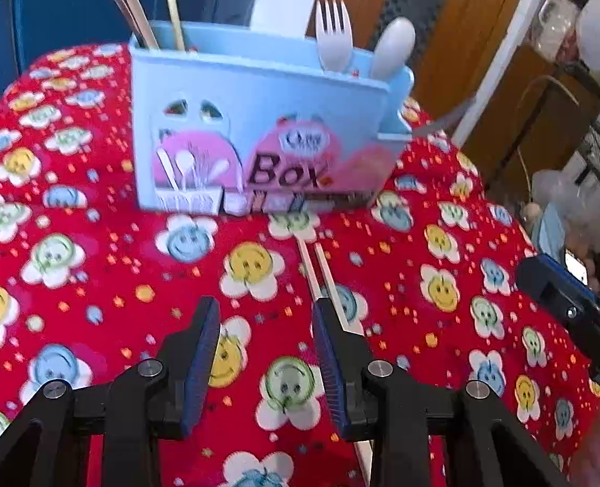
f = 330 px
At what distance from the camera does the spot at pixel (309,387) appear? About 158 millimeters.
At what distance from the camera does the spot at pixel (214,240) appear? About 198 millimeters.
At what distance from the camera does the spot at pixel (185,262) appear? About 181 millimeters.
